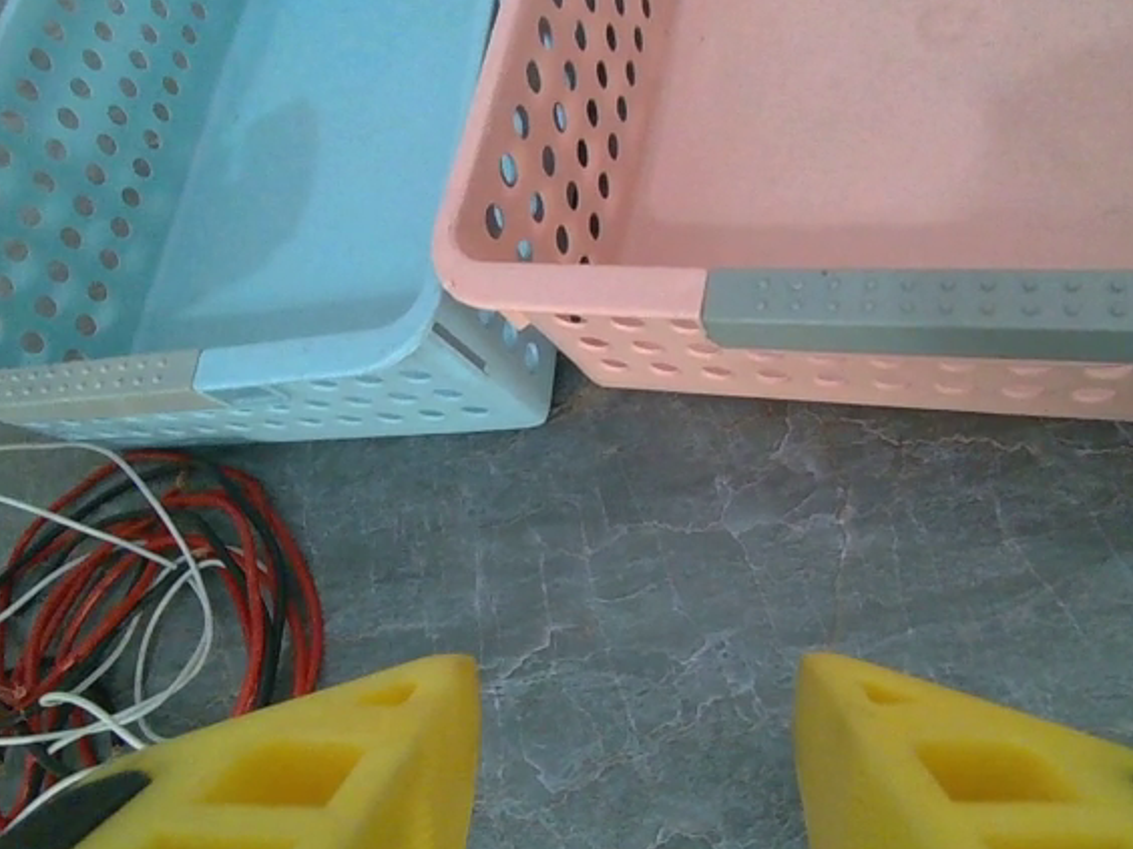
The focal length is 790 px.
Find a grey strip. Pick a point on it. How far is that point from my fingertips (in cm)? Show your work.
Where the fingertips would meet: pixel (638, 690), depth ≈ 9.3 cm
Grey strip: pixel (1043, 316), depth ≈ 12.7 cm
Ahead = object depth − fingertip depth = 12.7 − 9.3 = 3.4 cm
Right of the fingertips ≈ 6.6 cm
Down from the fingertips ≈ -4.8 cm
Straight-line distance = √(ahead² + right² + down²) = √(3.4² + 6.6² + (-4.8)²) = 8.8 cm
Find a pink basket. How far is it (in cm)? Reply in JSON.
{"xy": [860, 161], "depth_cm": 24.2}
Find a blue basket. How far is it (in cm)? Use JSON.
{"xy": [228, 101], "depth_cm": 35.2}
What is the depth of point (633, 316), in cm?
15.4
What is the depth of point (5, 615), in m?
0.261
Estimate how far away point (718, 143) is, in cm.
26.2
